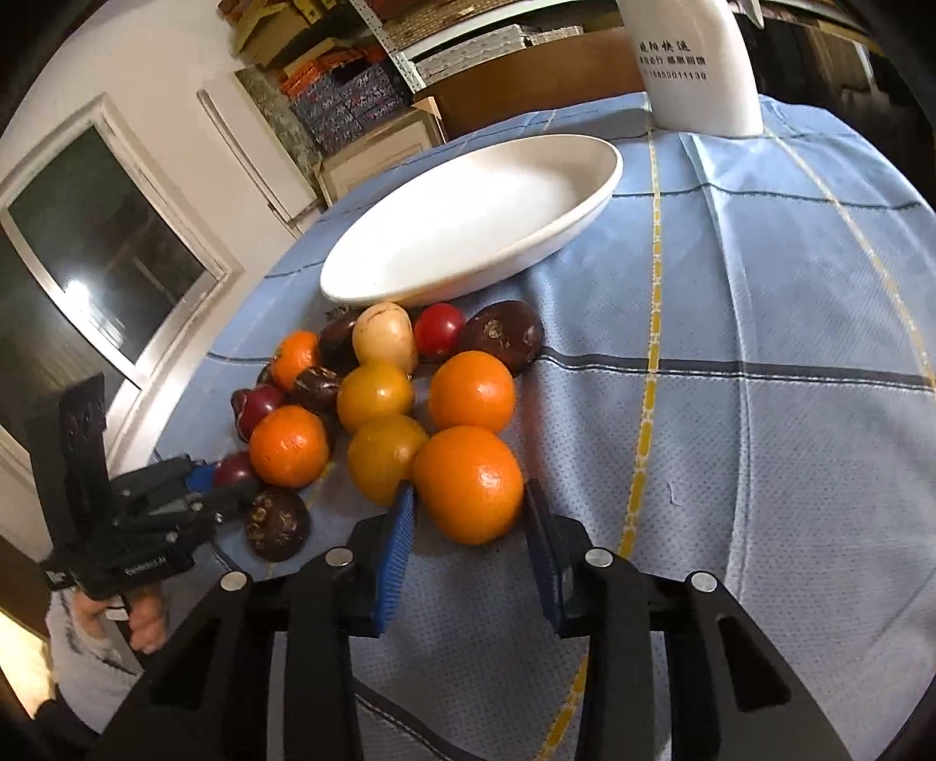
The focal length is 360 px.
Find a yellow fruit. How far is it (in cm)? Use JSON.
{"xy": [385, 448], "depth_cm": 13.3}
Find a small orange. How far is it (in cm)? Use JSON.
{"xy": [291, 453], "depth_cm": 16.4}
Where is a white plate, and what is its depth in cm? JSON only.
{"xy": [489, 212], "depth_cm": 27.3}
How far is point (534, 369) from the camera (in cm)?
16.0
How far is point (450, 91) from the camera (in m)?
0.89
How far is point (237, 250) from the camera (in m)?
1.12
